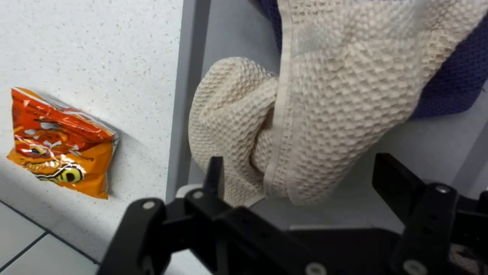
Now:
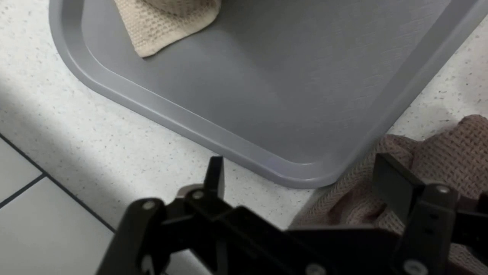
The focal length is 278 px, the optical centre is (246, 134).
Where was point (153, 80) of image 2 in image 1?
hidden
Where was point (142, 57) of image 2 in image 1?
hidden
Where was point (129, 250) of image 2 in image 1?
on the gripper
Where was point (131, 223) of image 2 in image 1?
on the gripper
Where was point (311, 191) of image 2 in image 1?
out of view
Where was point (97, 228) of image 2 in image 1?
out of view
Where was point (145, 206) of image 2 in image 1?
on the gripper
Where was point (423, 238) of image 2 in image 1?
on the gripper
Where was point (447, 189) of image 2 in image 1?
on the gripper
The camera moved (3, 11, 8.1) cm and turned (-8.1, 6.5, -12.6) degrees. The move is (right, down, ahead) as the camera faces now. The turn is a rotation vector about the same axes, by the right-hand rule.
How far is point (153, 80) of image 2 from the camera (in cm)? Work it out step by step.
Match in image 1: hidden, so can't triangulate
Depth by eye ≈ 27.0 cm
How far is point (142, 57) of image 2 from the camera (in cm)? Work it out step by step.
Match in image 1: hidden, so can't triangulate
Depth by eye ≈ 25.6 cm
